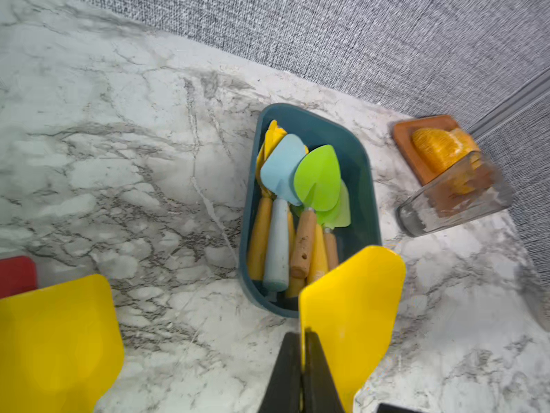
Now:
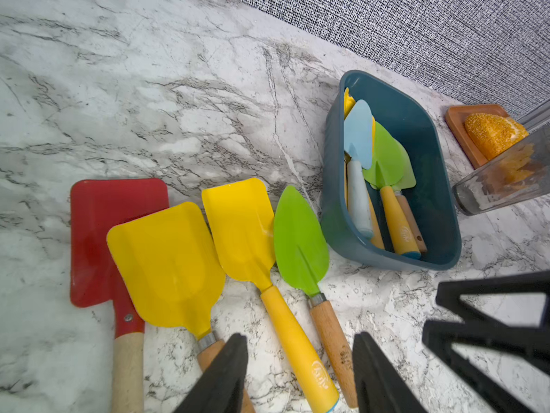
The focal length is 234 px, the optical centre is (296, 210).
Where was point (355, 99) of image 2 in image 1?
[285, 131]
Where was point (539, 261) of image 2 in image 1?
[486, 273]
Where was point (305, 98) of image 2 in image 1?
[233, 130]
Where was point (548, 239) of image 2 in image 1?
[497, 249]
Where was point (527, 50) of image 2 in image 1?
[468, 64]
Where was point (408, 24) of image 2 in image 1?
[347, 44]
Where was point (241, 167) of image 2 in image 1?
[147, 221]
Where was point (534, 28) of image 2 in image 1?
[471, 44]
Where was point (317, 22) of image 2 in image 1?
[252, 45]
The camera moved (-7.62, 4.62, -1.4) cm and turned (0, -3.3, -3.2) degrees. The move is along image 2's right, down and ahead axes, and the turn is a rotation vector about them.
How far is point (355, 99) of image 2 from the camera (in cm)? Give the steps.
Same point in image 1: (285, 131)
Lens distortion: small, but non-square pixels can throw off triangulation
Depth by eye ~ 33.4 cm
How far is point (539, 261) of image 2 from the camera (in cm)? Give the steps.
Same point in image 1: (486, 273)
Lens distortion: small
Corrected for the turn = (486, 273) rotated by (0, 3.3, 3.2) degrees = (505, 288)
Shift in x = 505 - 539 = -34 px
Pixels from centre = 505 - 296 = 209 px
Depth = (focal length * move right - pixels from centre * move ahead) / shift = (234 * (-7.62) - 209 * (-1.4)) / (-34) = (-1783.08 - (-292.6)) / (-34) = -1490.48 / (-34) = 43.8 cm
